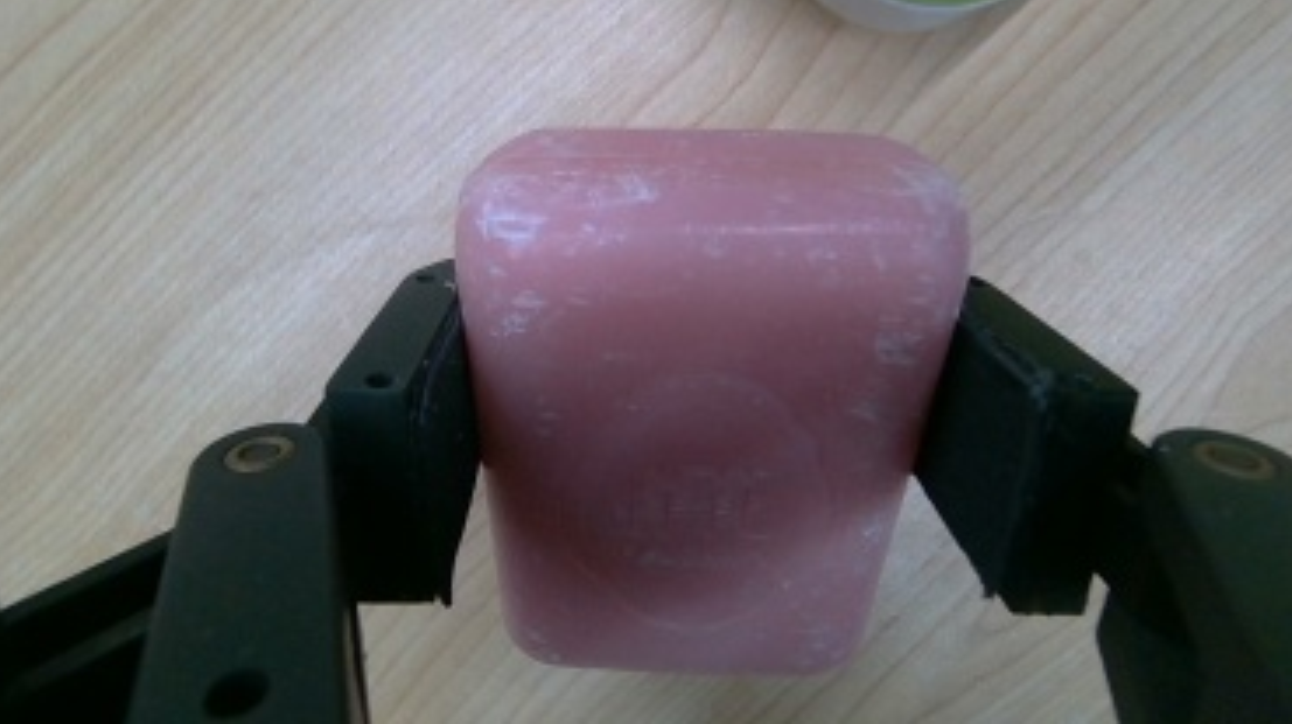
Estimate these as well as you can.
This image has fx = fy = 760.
Tell me if the pink soap bar at (712,278) is wider than 30mm.
=> yes
depth from camera for the pink soap bar at (712,278)
=> 77mm
